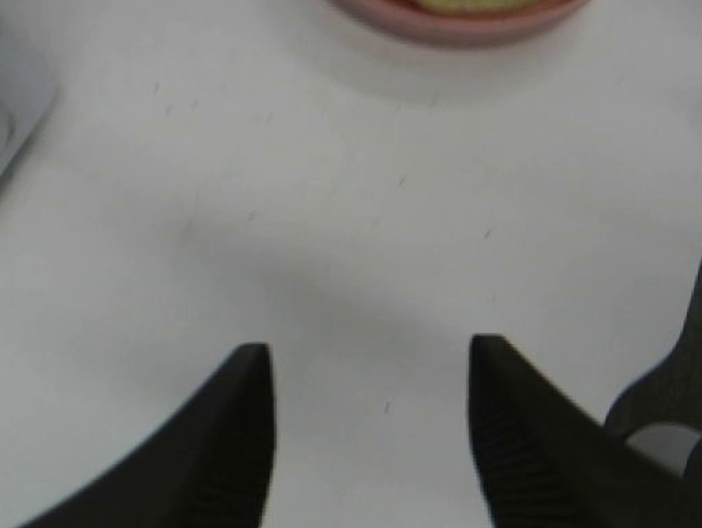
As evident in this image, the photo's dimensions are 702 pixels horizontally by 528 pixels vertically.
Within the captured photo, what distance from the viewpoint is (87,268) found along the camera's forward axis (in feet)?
1.104

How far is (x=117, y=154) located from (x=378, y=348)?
0.169 m

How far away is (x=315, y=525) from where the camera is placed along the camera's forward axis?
30.8cm

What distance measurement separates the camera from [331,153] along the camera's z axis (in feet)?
1.183

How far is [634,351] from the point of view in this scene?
336mm

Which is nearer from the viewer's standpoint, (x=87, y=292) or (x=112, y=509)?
(x=112, y=509)

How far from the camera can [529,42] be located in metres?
0.388

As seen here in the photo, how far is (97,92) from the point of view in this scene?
36.4cm

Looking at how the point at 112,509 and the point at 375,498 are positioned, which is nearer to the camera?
the point at 112,509

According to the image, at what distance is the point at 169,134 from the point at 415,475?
213 mm

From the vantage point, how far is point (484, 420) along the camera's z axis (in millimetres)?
109

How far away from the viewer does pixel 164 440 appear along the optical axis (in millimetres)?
88

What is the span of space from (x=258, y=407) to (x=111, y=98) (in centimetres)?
30.1

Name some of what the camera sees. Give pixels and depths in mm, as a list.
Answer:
- plate (462, 19): 362 mm

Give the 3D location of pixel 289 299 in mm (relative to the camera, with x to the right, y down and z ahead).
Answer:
(-30, 18, 337)

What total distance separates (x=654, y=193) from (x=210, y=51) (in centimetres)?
25.7

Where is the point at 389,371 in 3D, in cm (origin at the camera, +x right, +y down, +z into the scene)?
(1.9, 5.2, 32.8)

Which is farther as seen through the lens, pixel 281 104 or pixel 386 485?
pixel 281 104
